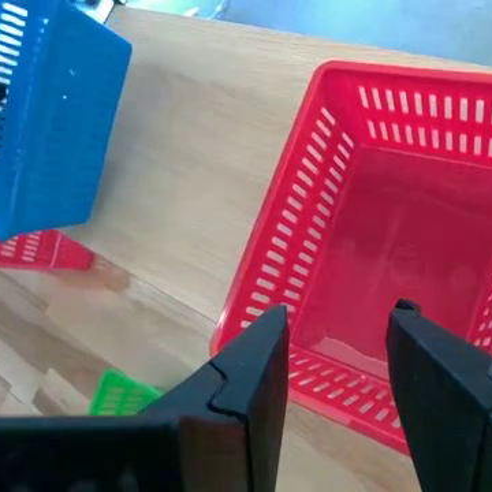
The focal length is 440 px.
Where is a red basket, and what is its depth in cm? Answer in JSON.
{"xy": [403, 207], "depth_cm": 23.8}
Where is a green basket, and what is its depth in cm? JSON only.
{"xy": [123, 397], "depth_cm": 42.3}
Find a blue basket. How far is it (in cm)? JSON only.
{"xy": [33, 138], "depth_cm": 26.9}
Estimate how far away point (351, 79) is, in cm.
21.5
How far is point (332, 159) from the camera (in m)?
0.240
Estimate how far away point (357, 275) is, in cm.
23.5
